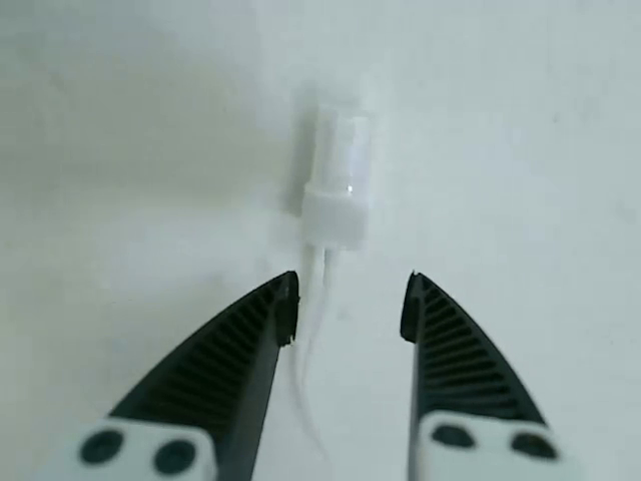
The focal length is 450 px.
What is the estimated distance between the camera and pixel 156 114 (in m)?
0.141

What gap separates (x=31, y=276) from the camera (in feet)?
0.509

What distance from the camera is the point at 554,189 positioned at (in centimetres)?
16.6

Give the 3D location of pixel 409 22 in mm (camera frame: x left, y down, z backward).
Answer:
(-25, -67, -139)

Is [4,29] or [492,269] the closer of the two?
[4,29]

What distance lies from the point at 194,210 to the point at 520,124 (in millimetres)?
115

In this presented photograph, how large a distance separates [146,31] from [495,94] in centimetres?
11.1

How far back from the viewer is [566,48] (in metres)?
0.148

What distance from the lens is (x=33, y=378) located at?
0.169 metres

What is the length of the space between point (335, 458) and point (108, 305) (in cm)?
11.7

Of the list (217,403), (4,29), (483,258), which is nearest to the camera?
(217,403)

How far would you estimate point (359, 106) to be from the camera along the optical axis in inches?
5.78

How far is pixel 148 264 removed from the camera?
0.520ft

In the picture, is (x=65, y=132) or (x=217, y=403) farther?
(x=65, y=132)

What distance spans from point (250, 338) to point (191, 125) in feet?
0.241

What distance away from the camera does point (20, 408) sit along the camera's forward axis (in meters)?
0.173

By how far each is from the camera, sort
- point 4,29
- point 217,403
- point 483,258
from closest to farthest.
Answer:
point 217,403 → point 4,29 → point 483,258

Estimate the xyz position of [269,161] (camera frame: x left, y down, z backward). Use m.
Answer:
(0.019, -0.026, -0.151)

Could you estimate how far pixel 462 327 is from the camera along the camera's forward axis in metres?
0.107

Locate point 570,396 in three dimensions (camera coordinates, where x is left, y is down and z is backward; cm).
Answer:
(-10.9, 7.0, -20.4)

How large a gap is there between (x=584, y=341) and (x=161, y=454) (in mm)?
182

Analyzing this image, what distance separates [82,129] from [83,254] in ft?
0.139
